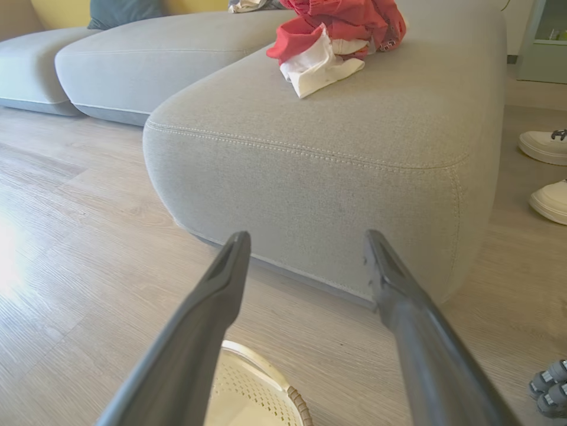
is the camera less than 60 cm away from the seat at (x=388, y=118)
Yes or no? yes
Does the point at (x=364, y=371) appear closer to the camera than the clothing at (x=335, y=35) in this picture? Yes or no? no
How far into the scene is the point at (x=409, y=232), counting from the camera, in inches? about 12.5 in
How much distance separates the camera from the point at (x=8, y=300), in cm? about 71.4 cm
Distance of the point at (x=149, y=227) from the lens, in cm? about 82.6 cm
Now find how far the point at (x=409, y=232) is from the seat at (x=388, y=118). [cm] about 13.9 cm
